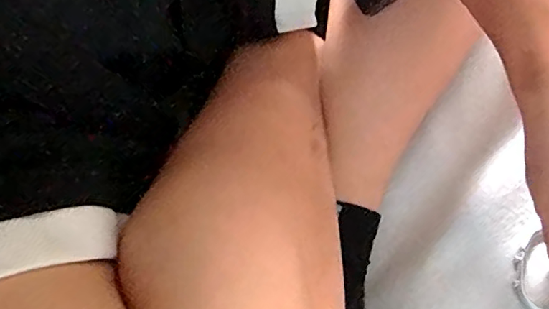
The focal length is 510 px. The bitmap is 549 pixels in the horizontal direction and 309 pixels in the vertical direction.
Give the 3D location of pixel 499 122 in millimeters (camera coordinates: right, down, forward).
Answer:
(162, -24, 348)

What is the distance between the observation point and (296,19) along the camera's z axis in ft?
1.087

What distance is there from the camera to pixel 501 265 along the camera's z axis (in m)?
0.325

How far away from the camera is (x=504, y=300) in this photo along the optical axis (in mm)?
315

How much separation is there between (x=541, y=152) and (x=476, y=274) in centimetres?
10.5

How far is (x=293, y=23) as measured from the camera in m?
0.334

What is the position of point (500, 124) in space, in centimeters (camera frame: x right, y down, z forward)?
(16.3, -2.2, 34.7)

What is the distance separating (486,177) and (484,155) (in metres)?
0.016

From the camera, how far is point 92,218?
22.6 centimetres

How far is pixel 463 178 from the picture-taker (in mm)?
352

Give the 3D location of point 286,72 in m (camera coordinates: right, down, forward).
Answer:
(0.010, -0.051, 0.330)

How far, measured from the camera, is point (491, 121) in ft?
1.155

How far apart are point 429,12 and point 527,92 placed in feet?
0.271

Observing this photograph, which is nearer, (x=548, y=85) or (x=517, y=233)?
(x=548, y=85)

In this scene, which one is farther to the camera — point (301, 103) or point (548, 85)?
point (301, 103)

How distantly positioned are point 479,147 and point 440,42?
0.094 metres

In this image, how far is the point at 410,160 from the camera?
1.231 feet

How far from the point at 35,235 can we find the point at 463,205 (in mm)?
263

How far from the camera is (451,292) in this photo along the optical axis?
12.48 inches

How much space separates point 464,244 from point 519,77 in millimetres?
130
